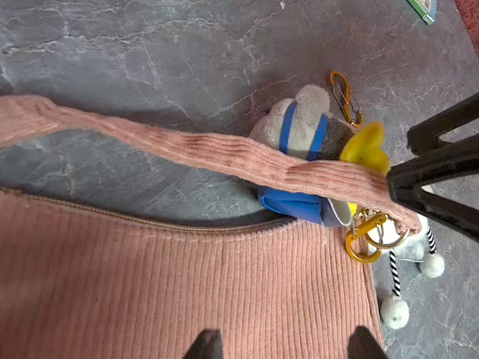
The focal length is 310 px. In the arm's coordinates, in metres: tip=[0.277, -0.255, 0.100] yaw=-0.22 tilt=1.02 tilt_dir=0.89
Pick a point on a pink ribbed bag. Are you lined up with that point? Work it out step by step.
Pink ribbed bag: at (83, 298)
Going straight down, the gripper lands at: (195, 329)
Error right in the picture: about -0.049 m
Error up in the picture: about 0.012 m
Picture right, in the arm's axes = (cos(yaw), sin(yaw)) = (cos(-0.22), sin(-0.22)) = (0.976, -0.218)
Picture up, in the arm's axes = (-sin(yaw), cos(yaw)) = (0.218, 0.976)
Move = error right * picture right + error up * picture up = -0.049 * (0.976, -0.218) + 0.012 * (0.218, 0.976) = (-0.045, 0.022) m
Goal = tip + move = (0.277, -0.255) + (-0.045, 0.022) = (0.232, -0.233) m
Length of the move = sqrt((-0.045)^2 + 0.022^2) = 0.050 m
Lined up (within 0.02 m)? 0.050 >= 0.02, so no
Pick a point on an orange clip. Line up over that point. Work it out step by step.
Orange clip: at (362, 241)
Going straight down, the gripper lands at: (195, 329)
Error right in the picture: about 0.111 m
Error up in the picture: about 0.048 m
Picture right, in the arm's axes = (cos(yaw), sin(yaw)) = (cos(-0.22), sin(-0.22)) = (0.976, -0.218)
Picture up, in the arm's axes = (-sin(yaw), cos(yaw)) = (0.218, 0.976)
Move = error right * picture right + error up * picture up = 0.111 * (0.976, -0.218) + 0.048 * (0.218, 0.976) = (0.119, 0.023) m
Goal = tip + move = (0.277, -0.255) + (0.119, 0.023) = (0.396, -0.232) m
Length of the move = sqrt(0.119^2 + 0.023^2) = 0.121 m
Lined up to begin with (within 0.02 m)? 0.121 >= 0.02, so no
